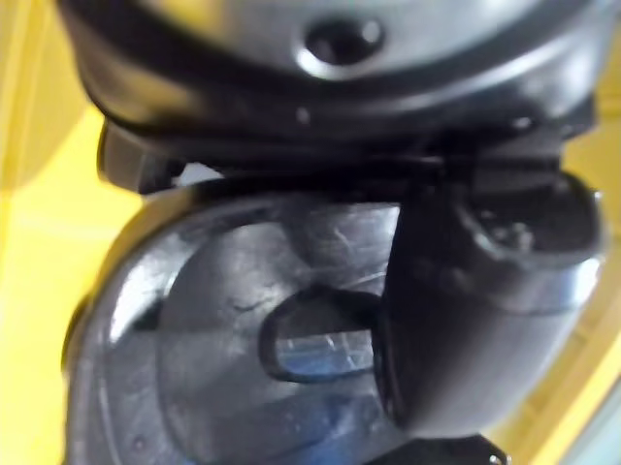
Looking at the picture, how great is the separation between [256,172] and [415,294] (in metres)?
0.04

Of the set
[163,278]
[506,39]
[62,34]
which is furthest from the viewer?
[62,34]

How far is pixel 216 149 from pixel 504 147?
0.169 ft

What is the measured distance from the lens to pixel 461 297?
0.158ft

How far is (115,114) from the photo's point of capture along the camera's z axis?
55 millimetres

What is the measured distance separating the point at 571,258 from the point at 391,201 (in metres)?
0.04

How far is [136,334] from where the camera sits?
0.224 ft

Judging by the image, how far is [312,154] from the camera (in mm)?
56

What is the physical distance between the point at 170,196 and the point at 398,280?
0.06 m

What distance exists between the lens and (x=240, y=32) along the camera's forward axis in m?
0.04

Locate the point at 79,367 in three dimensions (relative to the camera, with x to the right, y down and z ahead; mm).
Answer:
(-54, 25, 64)

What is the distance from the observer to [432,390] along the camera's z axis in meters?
0.06

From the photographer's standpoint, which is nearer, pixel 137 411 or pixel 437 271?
pixel 437 271

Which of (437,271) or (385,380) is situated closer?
(437,271)

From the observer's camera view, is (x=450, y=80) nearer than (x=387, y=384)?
Yes

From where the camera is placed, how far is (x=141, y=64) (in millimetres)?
45

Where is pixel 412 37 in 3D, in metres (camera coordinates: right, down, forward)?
(0.012, -0.030, 0.040)

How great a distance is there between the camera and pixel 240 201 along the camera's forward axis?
66mm

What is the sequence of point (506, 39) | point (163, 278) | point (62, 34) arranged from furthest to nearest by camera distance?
point (62, 34) → point (163, 278) → point (506, 39)

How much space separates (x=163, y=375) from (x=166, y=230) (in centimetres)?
3.8

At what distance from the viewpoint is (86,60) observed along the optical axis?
0.05 m

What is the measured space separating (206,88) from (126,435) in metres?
0.08

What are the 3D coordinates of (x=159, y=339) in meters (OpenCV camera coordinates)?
(-0.040, 0.021, 0.072)
